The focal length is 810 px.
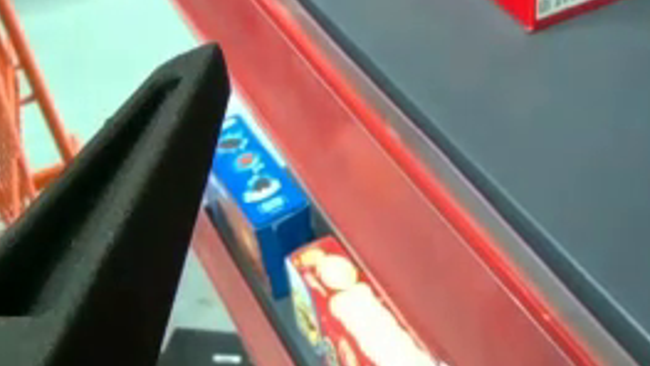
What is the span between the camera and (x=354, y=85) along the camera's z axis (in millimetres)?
268

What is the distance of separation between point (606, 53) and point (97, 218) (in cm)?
19.7

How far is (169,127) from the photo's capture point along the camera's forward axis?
0.108 m

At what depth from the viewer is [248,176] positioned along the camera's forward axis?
0.589 meters

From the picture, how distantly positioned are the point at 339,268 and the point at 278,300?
8.2 cm

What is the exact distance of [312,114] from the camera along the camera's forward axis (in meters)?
0.289

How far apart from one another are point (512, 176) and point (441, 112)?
34 millimetres

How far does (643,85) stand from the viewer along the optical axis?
237 mm

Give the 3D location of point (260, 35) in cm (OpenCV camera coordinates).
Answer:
(-2.4, -5.6, 31.3)

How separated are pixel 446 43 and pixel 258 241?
0.314 meters

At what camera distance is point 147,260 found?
100mm

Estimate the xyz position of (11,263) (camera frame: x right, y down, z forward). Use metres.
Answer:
(-0.031, 0.008, 0.090)

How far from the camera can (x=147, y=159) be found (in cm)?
10.3

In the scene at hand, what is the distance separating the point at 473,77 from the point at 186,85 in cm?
15.1

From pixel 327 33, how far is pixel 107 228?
0.668 feet

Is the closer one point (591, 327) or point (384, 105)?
point (591, 327)

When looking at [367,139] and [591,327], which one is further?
[367,139]

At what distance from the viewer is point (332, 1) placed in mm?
290

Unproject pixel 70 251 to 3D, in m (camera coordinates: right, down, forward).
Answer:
(-0.026, 0.007, 0.094)

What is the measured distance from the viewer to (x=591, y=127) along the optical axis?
0.228 m
